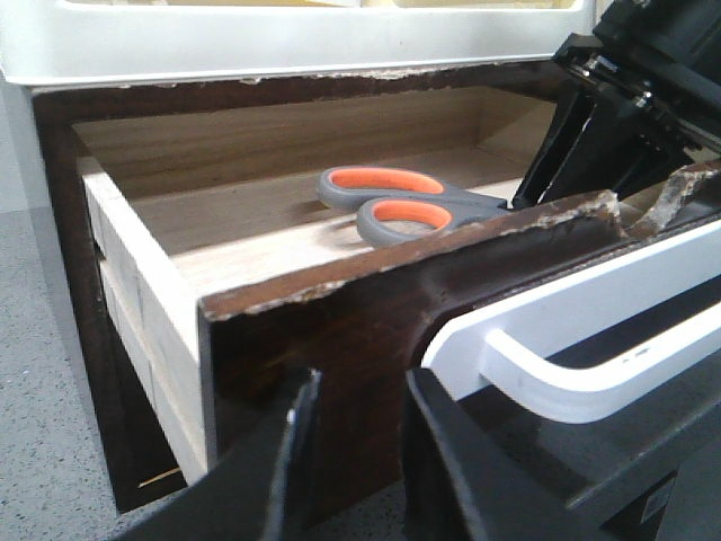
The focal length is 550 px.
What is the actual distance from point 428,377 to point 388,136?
1.076ft

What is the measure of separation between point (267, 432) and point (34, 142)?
0.579ft

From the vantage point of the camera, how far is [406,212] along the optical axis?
275 millimetres

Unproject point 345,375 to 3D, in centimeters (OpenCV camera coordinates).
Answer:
(-0.4, 3.1, 13.5)

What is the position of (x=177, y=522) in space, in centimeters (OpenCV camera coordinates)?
(-2.0, 3.0, 6.2)

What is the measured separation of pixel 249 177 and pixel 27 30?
0.543 ft

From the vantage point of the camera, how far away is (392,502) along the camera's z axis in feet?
0.975

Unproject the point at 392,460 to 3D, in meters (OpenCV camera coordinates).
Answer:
(0.009, 0.061, 0.161)

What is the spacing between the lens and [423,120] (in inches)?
16.60

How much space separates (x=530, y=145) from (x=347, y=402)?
32.8 cm

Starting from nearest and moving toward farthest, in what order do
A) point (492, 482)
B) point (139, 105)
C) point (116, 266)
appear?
point (492, 482)
point (116, 266)
point (139, 105)

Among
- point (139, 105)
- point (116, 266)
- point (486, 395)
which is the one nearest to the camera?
point (486, 395)

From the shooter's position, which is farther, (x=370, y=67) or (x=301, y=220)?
(x=301, y=220)

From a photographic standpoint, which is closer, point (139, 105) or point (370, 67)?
point (139, 105)

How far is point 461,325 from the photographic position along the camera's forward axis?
0.148m

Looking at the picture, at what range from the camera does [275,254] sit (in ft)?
0.911

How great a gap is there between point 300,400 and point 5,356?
39.5 centimetres

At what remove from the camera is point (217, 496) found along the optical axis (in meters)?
0.069

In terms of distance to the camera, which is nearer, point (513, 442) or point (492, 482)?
point (492, 482)

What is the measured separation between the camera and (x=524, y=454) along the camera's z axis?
1.081ft

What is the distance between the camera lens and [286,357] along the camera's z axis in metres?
0.121

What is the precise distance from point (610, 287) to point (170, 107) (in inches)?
7.05

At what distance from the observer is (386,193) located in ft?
0.944
